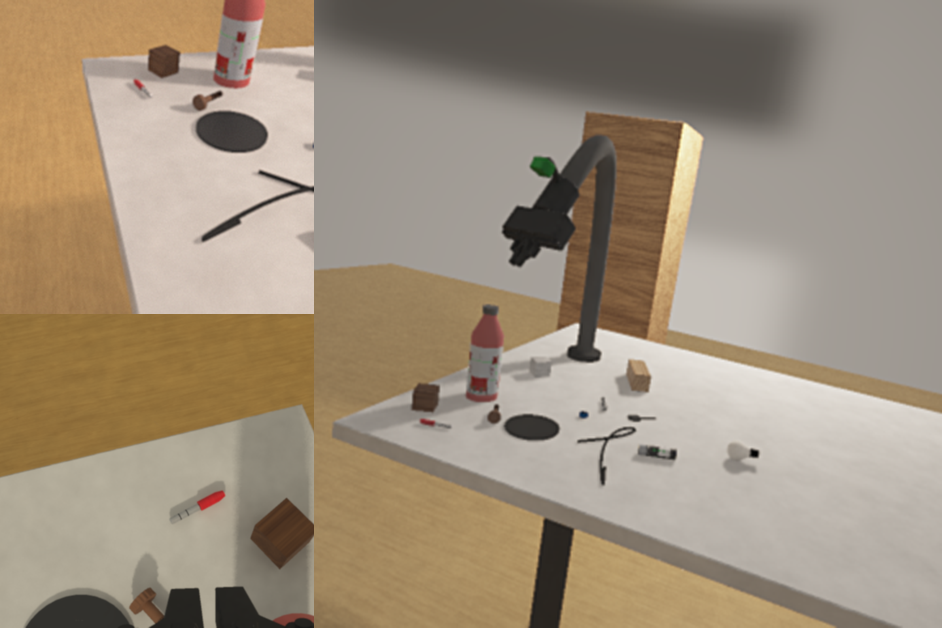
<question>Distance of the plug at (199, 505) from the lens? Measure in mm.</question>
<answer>452</answer>
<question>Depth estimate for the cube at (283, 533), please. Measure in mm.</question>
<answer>406</answer>
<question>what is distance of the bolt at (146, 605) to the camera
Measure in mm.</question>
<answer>409</answer>
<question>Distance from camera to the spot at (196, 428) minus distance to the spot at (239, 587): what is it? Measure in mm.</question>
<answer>1326</answer>
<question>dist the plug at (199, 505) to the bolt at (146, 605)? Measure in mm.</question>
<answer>100</answer>
